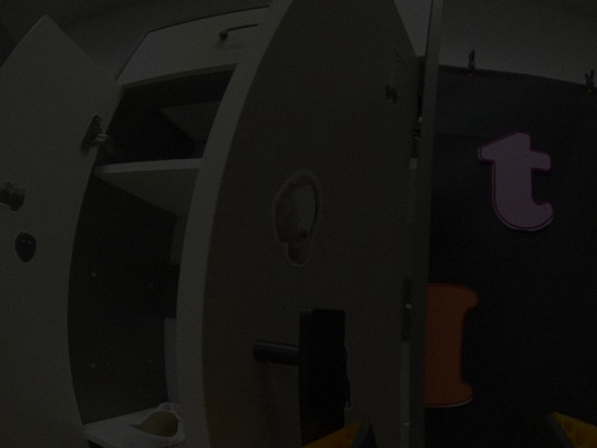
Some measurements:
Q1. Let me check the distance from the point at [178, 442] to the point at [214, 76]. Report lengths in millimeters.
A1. 581 millimeters

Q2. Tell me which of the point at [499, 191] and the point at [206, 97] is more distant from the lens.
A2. The point at [499, 191]

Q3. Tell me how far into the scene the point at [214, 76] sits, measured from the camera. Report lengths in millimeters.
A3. 544 millimeters

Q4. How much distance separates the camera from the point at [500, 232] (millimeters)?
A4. 732 millimeters

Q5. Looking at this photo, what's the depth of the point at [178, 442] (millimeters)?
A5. 418 millimeters

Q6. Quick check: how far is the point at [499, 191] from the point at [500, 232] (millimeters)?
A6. 111 millimeters

